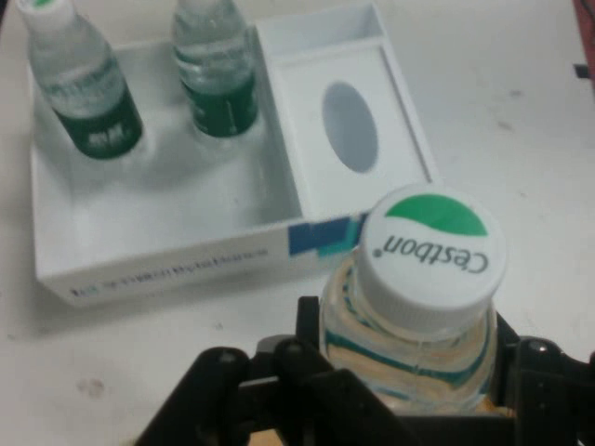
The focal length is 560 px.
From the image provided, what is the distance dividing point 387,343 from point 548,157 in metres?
0.444

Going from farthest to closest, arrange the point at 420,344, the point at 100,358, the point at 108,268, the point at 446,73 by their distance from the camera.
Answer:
the point at 446,73 → the point at 100,358 → the point at 108,268 → the point at 420,344

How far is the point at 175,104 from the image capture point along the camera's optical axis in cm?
55.0

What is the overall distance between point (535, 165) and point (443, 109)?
9.9 centimetres

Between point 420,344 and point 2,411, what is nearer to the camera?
point 420,344

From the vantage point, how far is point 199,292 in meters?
0.475

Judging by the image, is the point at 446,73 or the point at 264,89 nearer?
the point at 264,89

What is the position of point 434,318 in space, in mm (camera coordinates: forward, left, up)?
(126, -30, -21)

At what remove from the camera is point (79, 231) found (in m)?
0.496

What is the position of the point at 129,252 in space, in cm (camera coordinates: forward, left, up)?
(48.9, 14.6, -2.6)

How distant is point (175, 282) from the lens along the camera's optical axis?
1.522 ft

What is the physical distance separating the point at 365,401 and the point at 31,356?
425 mm

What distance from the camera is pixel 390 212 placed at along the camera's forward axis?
138mm

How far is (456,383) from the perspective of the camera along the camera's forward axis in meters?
0.147

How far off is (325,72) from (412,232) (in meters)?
0.360

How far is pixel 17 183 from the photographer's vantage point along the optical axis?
20.47 inches

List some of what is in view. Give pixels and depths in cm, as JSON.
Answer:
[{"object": "white cap", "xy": [434, 255], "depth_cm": 12.9}]

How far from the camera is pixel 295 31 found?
505mm
